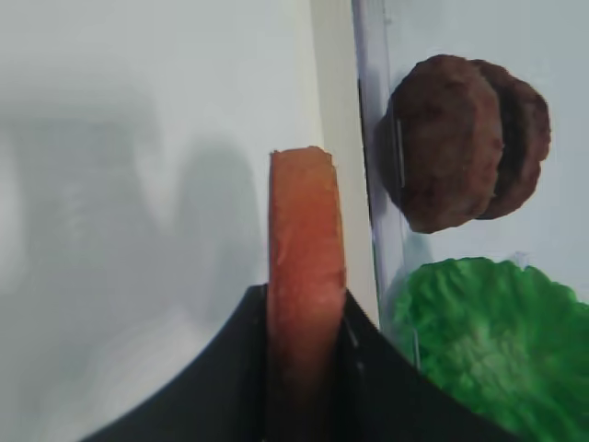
Query: I want to know how far the surface at (341, 86) is from the camera. Use centimeters. Leave out the unit.
Result: 23.7
Query: Quick one: depth of the surface at (192, 336)? Use centimeters. Leave out the unit.
Result: 21.8
Query: If you stretched a string from the surface at (109, 76) straight to the bun seen at (306, 277), how long would it be? Use centimeters. Leave out the unit.
Result: 14.7
Query: How far is it from the surface at (192, 336) over to the surface at (341, 86)? Use centimeters. Leave out the unit.
Result: 14.7
Query: I'd like the distance from the camera to the surface at (109, 76). Use centimeters. Leave out the unit.
Result: 19.2
Query: From where the camera stands, is the surface at (283, 89) or the bun seen at (306, 277) closer?
Result: bun seen at (306, 277)
Query: Camera-to-surface at (564, 270) range? Use centimeters. Leave out the unit.
Result: 39.5
